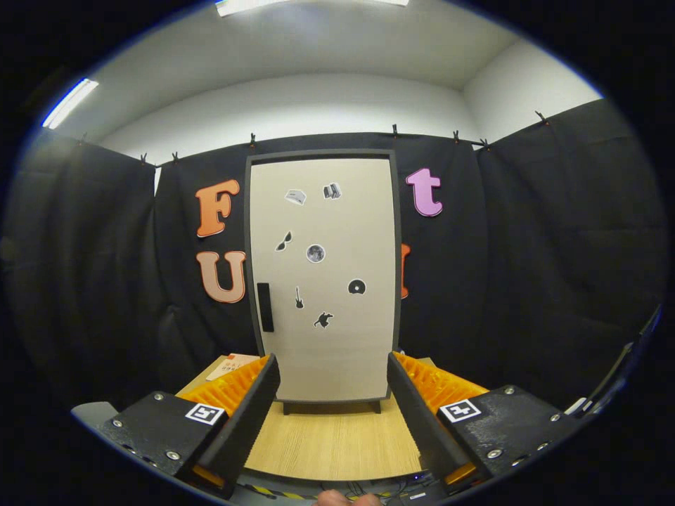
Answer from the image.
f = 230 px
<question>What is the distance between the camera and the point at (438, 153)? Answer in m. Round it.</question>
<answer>1.12</answer>
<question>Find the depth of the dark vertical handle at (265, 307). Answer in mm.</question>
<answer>460</answer>
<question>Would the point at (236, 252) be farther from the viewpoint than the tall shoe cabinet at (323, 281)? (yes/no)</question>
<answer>yes</answer>
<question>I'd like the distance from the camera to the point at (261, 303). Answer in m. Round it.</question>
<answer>0.46</answer>
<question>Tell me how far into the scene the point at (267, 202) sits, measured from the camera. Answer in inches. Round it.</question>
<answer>18</answer>
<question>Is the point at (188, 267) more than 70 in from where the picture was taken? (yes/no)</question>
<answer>no</answer>
